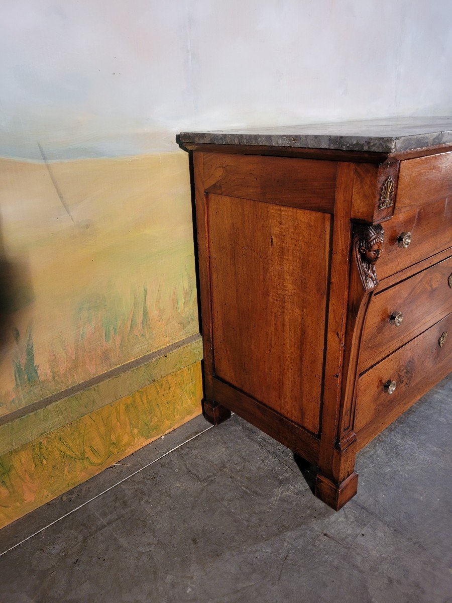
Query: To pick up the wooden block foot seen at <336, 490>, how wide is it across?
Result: 0.09 m
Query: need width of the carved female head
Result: 0.05 m
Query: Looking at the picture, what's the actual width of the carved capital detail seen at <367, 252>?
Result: 0.06 m
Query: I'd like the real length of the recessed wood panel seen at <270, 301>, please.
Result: 0.59 m
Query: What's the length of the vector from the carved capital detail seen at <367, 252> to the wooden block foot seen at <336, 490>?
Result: 0.66 m
